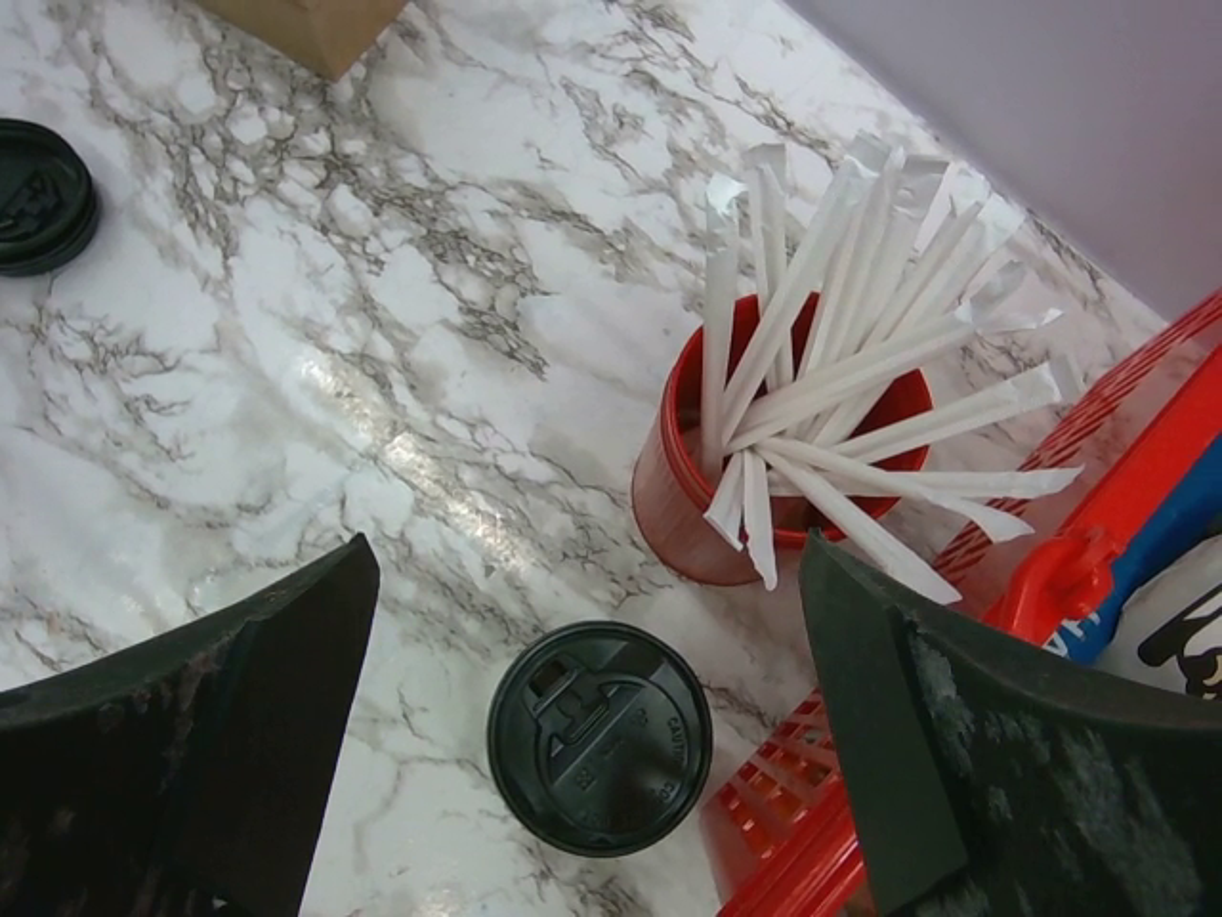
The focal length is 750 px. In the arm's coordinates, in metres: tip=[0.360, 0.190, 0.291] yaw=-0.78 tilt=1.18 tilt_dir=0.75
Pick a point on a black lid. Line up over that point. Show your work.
Black lid: at (600, 725)
Where the gripper would land: (564, 632)
Error right in the image ~ 0.015 m
Error up in the image ~ -0.036 m
Image right, in the arm's axes = (cos(yaw), sin(yaw)) = (cos(-0.78), sin(-0.78)) = (0.711, -0.703)
Image up, in the arm's axes = (-sin(yaw), cos(yaw)) = (0.703, 0.711)
Move = error right * image right + error up * image up = 0.015 * (0.711, -0.703) + (-0.036) * (0.703, 0.711) = (-0.015, -0.036) m
New position = tip + move = (0.360, 0.190) + (-0.015, -0.036) = (0.345, 0.154) m
Length of the move = sqrt((-0.015)**2 + (-0.036)**2) = 0.039 m
Already lined up (within 0.02 m)? 0.039 >= 0.02, so no
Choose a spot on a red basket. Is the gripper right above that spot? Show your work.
Red basket: at (799, 845)
Where the gripper would land: (564, 632)
Error right in the image ~ 0.056 m
Error up in the image ~ -0.062 m
Image right, in the arm's axes = (cos(yaw), sin(yaw)) = (cos(-0.78), sin(-0.78)) = (0.711, -0.703)
Image up, in the arm's axes = (-sin(yaw), cos(yaw)) = (0.703, 0.711)
Move = error right * image right + error up * image up = 0.056 * (0.711, -0.703) + (-0.062) * (0.703, 0.711) = (-0.004, -0.083) m
New position = tip + move = (0.360, 0.190) + (-0.004, -0.083) = (0.356, 0.107) m
Length of the move = sqrt((-0.004)**2 + (-0.083)**2) = 0.083 m
Lined up (within 0.02 m)? 0.083 >= 0.02, so no
